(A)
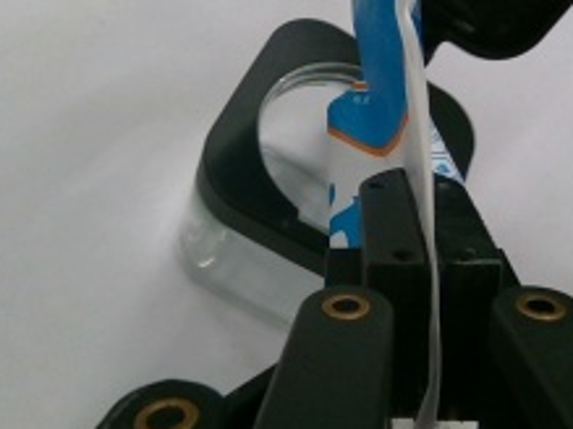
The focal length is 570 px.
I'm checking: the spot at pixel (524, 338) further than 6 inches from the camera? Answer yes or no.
No
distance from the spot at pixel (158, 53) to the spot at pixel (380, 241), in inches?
7.8 inches
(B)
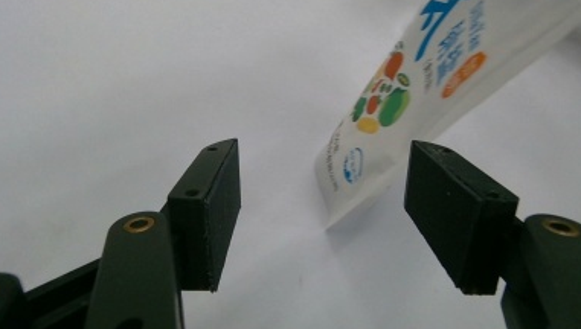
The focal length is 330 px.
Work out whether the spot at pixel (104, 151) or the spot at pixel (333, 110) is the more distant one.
The spot at pixel (333, 110)
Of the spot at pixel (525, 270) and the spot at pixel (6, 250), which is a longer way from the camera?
The spot at pixel (6, 250)
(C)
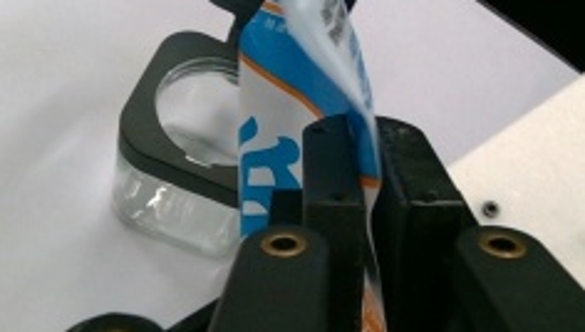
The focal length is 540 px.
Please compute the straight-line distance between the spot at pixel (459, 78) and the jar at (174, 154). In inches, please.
11.1 inches
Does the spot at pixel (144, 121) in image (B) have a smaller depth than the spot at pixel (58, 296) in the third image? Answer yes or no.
Yes
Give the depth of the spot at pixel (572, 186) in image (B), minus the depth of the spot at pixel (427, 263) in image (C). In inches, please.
7.4 inches
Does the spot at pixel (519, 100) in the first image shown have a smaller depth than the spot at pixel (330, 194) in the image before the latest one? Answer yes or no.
No
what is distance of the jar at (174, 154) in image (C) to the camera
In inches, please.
8.6 inches
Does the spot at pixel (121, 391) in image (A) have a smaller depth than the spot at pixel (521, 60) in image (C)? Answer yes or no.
Yes
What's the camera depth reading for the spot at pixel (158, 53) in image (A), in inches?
10.1 inches
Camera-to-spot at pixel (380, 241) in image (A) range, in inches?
3.4 inches
